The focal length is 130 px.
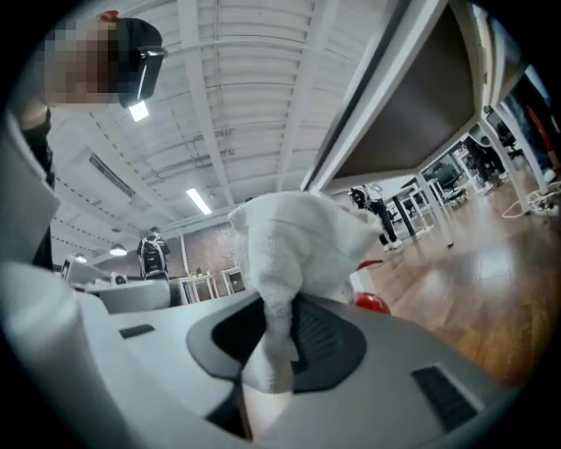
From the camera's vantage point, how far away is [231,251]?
4.214 m

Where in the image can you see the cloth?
(294, 254)

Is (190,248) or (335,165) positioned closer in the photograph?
(335,165)

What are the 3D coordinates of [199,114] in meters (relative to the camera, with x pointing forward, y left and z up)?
(1.478, 1.229, 1.640)

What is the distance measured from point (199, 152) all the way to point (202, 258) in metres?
3.230

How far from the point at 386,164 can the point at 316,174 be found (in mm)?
439

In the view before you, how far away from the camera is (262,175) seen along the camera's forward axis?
3976 millimetres

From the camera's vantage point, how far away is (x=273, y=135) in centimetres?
273.3

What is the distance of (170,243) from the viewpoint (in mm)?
3846

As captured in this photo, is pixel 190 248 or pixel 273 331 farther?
pixel 190 248

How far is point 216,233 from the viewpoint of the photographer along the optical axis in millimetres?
4338

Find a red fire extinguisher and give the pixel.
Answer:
(372, 302)

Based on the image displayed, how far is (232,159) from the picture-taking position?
295.1 centimetres

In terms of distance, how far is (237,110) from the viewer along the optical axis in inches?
75.37

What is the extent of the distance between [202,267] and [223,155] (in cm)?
342.5

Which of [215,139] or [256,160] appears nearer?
[215,139]

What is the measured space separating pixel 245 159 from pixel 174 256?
3925mm

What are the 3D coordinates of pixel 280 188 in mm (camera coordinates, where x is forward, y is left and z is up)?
(4513, 16, 1202)

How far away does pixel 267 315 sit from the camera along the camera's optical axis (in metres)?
0.088
